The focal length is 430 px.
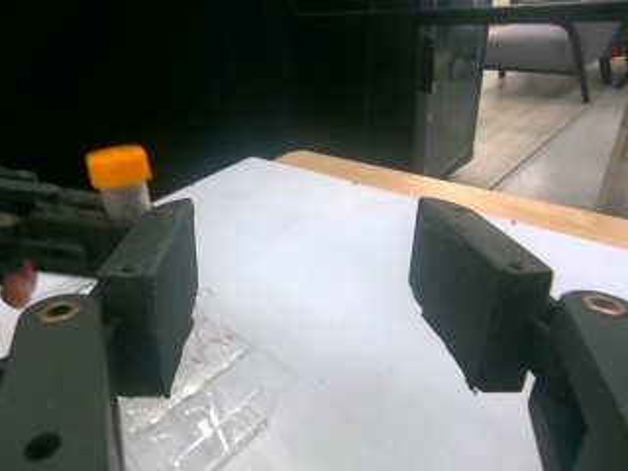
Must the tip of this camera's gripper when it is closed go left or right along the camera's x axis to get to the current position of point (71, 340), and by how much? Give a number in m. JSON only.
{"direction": "left", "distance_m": 0.033}

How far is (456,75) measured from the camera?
1.781m

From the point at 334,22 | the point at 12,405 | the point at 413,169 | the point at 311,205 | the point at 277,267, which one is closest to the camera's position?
the point at 12,405

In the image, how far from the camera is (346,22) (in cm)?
134.3

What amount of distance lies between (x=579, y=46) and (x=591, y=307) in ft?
12.016

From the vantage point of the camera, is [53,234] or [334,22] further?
[334,22]

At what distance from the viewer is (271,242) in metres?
0.467

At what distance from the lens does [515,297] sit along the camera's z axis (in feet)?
0.252

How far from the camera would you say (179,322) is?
8.6 cm

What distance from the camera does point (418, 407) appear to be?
0.283 m

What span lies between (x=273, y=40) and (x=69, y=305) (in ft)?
4.993

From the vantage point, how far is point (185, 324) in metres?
0.091

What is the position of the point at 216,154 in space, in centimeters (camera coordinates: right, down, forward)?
(-30.9, -25.8, 133.0)

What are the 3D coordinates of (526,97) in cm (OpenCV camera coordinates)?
(160.0, -104.9, 337.8)

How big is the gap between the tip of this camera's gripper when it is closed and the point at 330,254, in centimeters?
32.9

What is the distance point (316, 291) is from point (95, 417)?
0.346 m

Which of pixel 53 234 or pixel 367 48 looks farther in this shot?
pixel 367 48

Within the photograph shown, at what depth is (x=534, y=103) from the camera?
3.231m

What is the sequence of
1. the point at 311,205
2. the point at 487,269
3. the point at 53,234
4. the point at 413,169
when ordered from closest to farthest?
the point at 487,269
the point at 53,234
the point at 311,205
the point at 413,169

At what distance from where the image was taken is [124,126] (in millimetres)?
1027

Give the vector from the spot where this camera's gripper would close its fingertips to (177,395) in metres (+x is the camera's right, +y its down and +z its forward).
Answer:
(-0.068, 0.075, 0.099)

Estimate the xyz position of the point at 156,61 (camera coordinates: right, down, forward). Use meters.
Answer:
(-0.406, -0.446, 1.059)

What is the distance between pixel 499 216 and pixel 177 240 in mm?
492

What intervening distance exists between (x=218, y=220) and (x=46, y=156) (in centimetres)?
61.7

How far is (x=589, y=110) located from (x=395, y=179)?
118.49 inches

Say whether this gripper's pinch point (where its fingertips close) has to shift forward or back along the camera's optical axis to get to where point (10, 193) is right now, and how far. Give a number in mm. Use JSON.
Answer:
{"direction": "forward", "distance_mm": 51}
